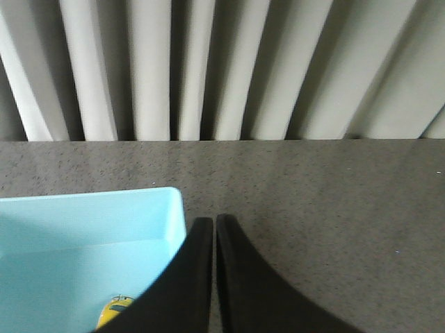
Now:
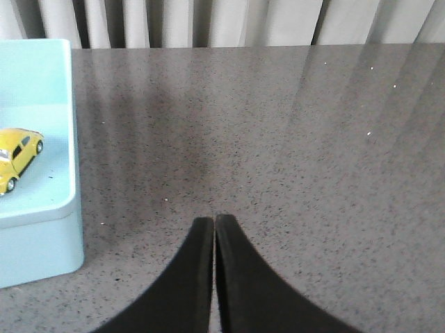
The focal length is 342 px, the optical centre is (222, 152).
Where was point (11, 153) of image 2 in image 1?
out of view
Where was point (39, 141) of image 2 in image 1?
hidden
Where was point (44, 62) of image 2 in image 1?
[149, 206]
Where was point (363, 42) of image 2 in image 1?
out of view
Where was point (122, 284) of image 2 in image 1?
out of view
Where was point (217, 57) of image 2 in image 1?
[316, 158]
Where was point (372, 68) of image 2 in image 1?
out of view
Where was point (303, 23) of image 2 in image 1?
[417, 118]
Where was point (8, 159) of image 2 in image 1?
out of view
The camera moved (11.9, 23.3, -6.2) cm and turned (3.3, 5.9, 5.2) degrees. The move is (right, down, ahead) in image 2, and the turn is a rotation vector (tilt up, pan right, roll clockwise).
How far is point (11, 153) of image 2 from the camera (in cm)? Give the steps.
Match in image 1: out of view, so can't triangulate
Depth: about 37.9 cm
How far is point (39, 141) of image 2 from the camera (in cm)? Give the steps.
Match in image 1: hidden, so can't triangulate
Depth: about 43.3 cm
